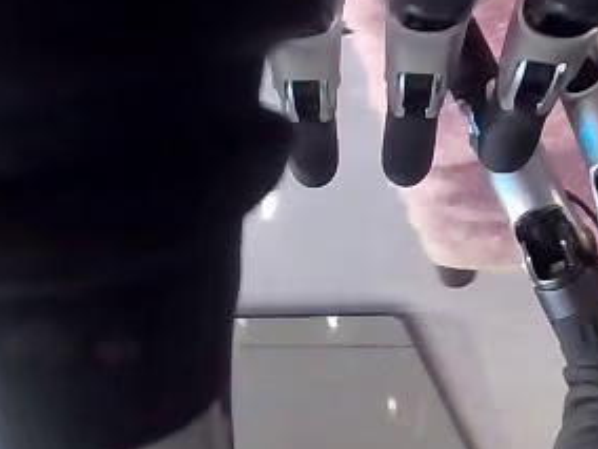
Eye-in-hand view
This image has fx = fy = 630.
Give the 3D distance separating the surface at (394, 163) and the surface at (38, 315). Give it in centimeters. Around 13.7 centimeters, point to point.
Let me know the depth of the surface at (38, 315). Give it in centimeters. Depth: 5.4 centimeters.
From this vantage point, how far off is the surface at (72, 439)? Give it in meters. About 0.059 meters from the camera.
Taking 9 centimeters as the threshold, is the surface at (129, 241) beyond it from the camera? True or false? False.
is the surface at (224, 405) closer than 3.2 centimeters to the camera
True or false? False.
